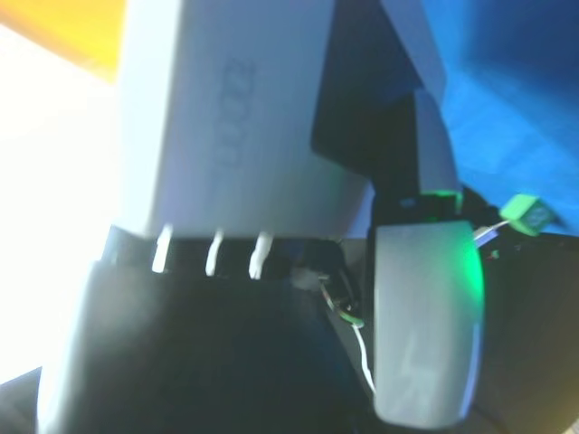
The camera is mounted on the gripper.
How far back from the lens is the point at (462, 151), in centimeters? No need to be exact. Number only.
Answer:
33
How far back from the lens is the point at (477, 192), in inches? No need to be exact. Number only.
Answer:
17
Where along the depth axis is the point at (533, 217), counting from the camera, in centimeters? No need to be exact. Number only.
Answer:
34
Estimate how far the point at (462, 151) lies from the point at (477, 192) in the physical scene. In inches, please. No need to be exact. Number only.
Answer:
6
